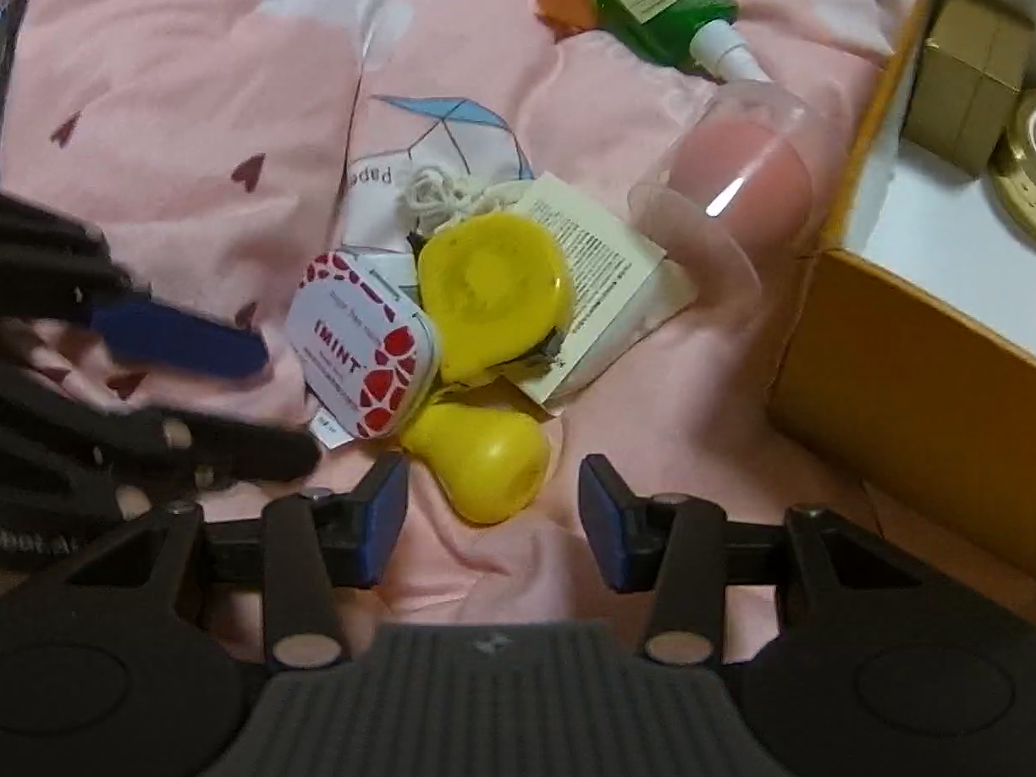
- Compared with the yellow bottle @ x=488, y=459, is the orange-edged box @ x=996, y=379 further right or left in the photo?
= right
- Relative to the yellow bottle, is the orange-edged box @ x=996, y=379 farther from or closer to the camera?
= closer
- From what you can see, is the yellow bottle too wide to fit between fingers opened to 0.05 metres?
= No
